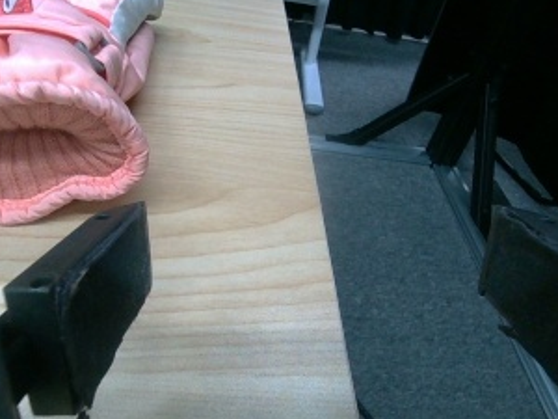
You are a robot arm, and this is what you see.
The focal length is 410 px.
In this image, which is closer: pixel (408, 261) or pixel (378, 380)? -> pixel (378, 380)
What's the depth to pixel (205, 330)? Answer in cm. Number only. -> 13.2
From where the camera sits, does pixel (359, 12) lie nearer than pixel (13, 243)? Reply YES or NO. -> NO
